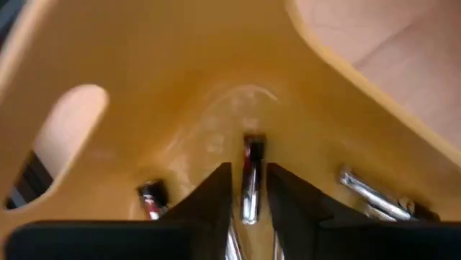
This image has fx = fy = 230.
need to line up on the yellow bin @ x=212, y=69, how much each way
Report lengths in centimetres.

left 2 centimeters, up 5 centimeters

Up or down in the image to point at the copper-topped dark battery @ x=253, y=140?

up

